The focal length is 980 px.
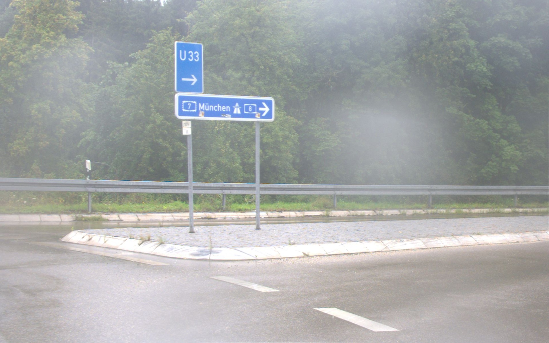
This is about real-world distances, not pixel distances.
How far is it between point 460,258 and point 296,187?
3.34 meters

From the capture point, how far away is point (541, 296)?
1189cm

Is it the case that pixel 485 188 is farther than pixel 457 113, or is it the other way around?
pixel 457 113

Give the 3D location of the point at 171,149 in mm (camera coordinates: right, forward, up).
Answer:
(-1834, 17741, 326)

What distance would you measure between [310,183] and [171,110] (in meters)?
2.92

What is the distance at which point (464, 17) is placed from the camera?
3736cm

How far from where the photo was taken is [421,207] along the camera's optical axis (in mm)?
31408

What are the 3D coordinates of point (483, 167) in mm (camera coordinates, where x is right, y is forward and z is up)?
(7825, 36382, 35)

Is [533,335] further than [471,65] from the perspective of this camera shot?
No

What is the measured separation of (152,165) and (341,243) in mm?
3760

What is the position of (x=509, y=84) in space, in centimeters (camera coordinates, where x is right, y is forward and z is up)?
(965, 3995, 338)

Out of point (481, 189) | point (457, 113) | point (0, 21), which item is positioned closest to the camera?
point (0, 21)

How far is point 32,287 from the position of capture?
33.3ft

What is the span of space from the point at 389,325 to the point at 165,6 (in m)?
9.62

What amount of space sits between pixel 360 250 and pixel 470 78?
22500mm

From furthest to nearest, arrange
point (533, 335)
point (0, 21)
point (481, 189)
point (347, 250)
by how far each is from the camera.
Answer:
point (481, 189)
point (347, 250)
point (0, 21)
point (533, 335)

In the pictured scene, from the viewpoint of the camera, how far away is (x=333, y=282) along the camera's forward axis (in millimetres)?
18193

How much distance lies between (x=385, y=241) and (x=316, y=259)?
2549mm

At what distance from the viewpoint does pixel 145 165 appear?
17.7 m

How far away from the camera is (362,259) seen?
15.7 meters

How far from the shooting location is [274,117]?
1863cm

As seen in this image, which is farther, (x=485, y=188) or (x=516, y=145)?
(x=516, y=145)

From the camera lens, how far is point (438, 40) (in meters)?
36.9
